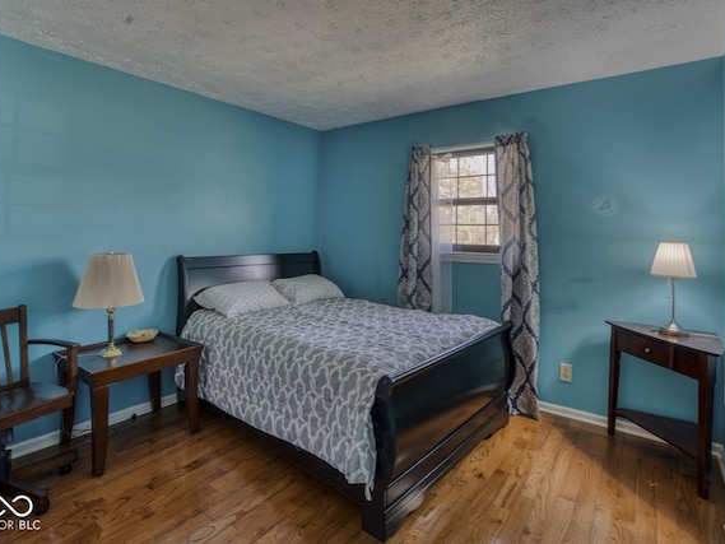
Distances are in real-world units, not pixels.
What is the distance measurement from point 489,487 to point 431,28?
2.50 m

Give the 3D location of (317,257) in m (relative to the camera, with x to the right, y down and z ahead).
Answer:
(-0.47, -0.15, 4.27)

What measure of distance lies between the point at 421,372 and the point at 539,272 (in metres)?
1.62

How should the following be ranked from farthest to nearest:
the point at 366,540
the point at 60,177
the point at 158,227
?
the point at 158,227 > the point at 60,177 > the point at 366,540

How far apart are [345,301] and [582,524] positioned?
2342mm

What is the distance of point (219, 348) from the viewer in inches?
108

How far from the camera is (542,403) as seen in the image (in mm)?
3097

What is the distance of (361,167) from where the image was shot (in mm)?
4079

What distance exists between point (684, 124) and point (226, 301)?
3.32m

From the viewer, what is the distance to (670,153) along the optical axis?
254 cm

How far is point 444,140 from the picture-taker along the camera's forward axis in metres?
3.50

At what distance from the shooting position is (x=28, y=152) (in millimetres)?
2421

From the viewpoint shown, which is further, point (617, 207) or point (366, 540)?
point (617, 207)

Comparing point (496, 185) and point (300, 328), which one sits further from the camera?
point (496, 185)

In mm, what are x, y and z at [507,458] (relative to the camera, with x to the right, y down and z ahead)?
(894, 1144, 2448)

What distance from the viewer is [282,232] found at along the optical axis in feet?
13.2

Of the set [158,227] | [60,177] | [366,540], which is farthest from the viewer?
[158,227]

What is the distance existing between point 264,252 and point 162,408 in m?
1.57

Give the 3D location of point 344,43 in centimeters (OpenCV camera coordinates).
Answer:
(-10, -134, 236)

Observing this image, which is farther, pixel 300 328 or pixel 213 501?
pixel 300 328

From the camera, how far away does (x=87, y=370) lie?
2258 mm

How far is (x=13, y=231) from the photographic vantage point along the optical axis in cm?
238

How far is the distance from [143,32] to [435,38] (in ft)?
5.39
